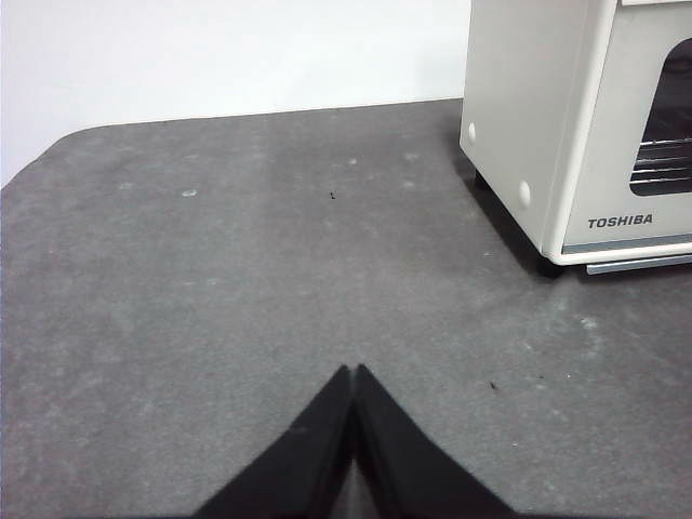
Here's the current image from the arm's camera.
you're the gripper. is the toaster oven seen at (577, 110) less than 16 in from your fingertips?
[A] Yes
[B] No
A
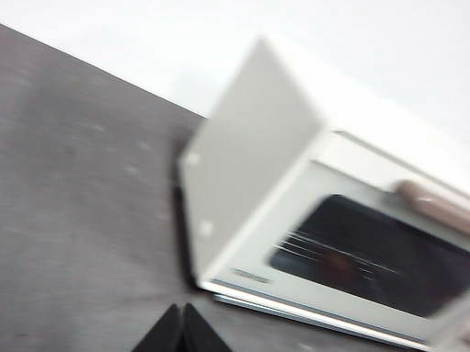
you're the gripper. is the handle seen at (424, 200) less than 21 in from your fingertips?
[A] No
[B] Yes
B
